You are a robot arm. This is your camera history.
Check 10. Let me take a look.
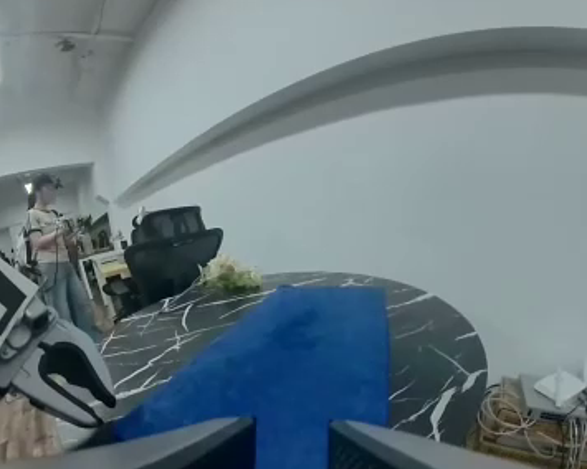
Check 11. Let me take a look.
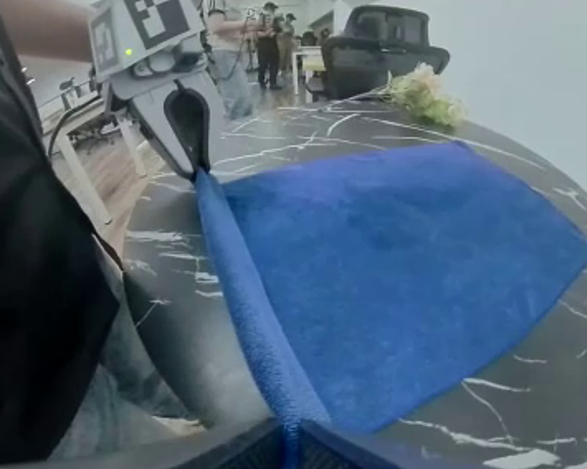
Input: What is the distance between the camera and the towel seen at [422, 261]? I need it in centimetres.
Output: Approx. 19.7 cm.
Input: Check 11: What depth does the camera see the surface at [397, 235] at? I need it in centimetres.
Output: Approx. 22.4 cm.
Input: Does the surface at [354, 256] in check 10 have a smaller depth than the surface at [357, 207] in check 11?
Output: No.
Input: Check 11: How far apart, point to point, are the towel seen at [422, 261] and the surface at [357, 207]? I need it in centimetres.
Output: Approx. 9.0 cm.
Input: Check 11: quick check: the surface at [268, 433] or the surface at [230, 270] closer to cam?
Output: The surface at [268, 433].
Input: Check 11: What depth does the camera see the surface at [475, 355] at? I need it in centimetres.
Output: Approx. 13.0 cm.
